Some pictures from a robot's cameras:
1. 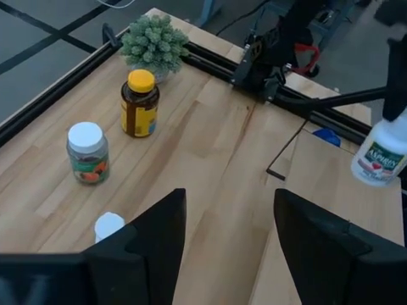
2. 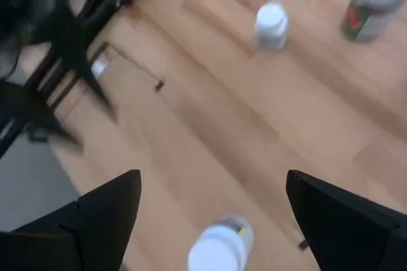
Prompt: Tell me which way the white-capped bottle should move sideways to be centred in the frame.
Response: left

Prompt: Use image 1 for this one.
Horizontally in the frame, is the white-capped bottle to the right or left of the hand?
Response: right

